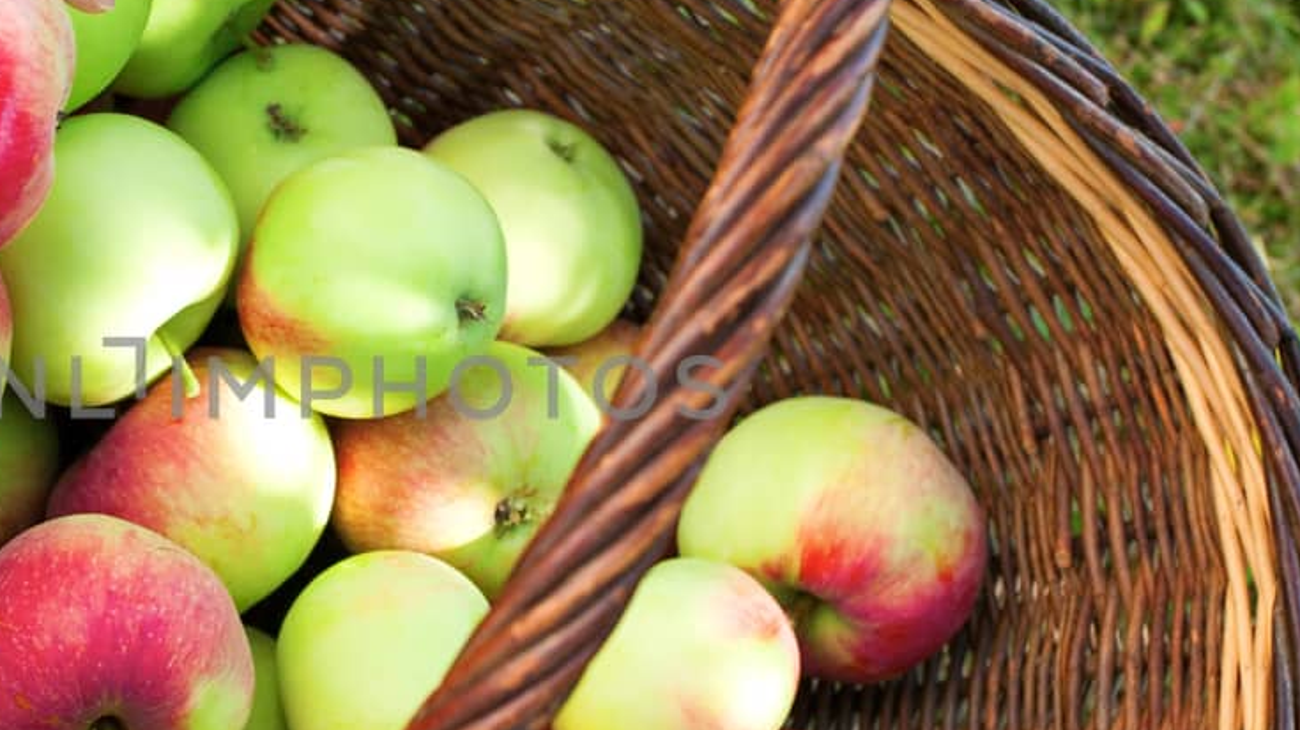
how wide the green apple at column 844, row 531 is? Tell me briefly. roughly 7.1 centimetres
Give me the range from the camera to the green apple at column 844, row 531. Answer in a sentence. Its depth is about 60.9 centimetres.
